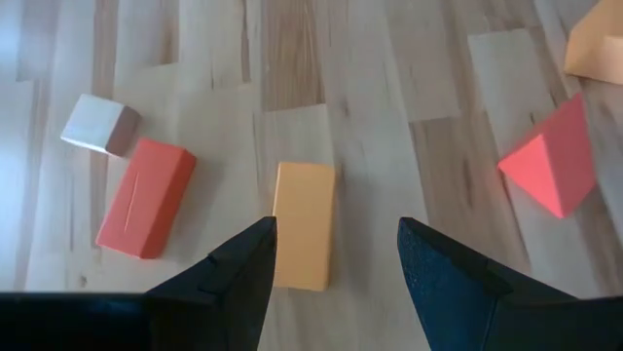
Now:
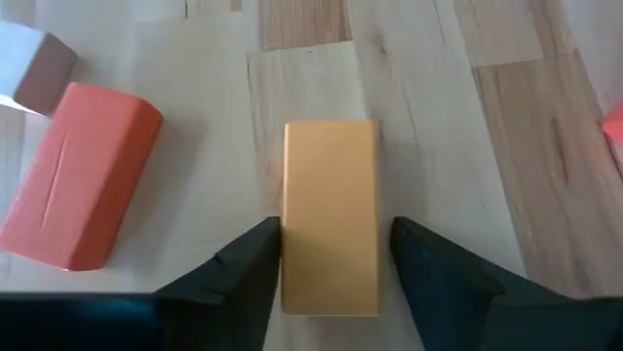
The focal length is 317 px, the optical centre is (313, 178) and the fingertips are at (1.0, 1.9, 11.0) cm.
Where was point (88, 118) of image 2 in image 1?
[151, 163]
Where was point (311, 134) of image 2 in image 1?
[292, 174]
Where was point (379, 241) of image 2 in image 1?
[333, 245]
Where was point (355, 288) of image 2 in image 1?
[311, 272]
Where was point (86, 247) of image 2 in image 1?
[150, 244]
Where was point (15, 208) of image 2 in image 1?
[108, 219]
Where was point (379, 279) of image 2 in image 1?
[328, 268]
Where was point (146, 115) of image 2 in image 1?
[186, 160]
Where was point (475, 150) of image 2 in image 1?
[408, 182]
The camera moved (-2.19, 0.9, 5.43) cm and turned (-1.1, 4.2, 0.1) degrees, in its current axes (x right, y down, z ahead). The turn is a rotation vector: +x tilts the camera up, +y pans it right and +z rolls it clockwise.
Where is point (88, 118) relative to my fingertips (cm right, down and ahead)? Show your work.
In image 1: (151, 163)
Lens distortion: small
With the camera's turn undone = (151, 163) rotated by (1.1, -4.2, -0.1) degrees = (120, 156)
Disparity in y = 156 - 118 = 38 px
Pixels from centre = 156 - 178 = -22 px
Depth = (focal length * move down - pixels from centre * move ahead) / disparity = (317 * 0.9 - (-22) * 5.43) / 38 = (285.3 - (-119.46)) / 38 = 404.76 / 38 = 10.7 cm
Right of the camera: about -7.8 cm
Down from the camera: about -2.0 cm
From the fingertips = (right, down, depth) - fingertips = (-7.8, -2.0, 10.7) - (1.0, 1.9, 11.0) = (-8.8, -3.9, -0.3) cm
Between the fingers? no
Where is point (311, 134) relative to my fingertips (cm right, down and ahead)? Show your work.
In image 1: (292, 174)
Lens distortion: small
With the camera's turn undone = (292, 174) rotated by (1.1, -4.2, -0.1) degrees = (268, 168)
Disparity in x = 268 - 311 = -43 px
Pixels from centre = 268 - 313 = -45 px
Depth = (focal length * move right - pixels from centre * move ahead) / disparity = (317 * (-2.19) - (-45) * 5.43) / (-43) = (-694.23 - (-244.35)) / (-43) = -449.88 / (-43) = 10.5 cm
Right of the camera = (x - centre x) * depth / focal length = (311 - 313) * 10.5 / 317 = -0.1 cm
Down from the camera = (y - centre y) * depth / focal length = (134 - 178) * 10.5 / 317 = -1.5 cm
From the fingertips = (right, down, depth) - fingertips = (-0.1, -1.5, 10.5) - (1.0, 1.9, 11.0) = (-1.1, -3.4, -0.5) cm
Between the fingers? no
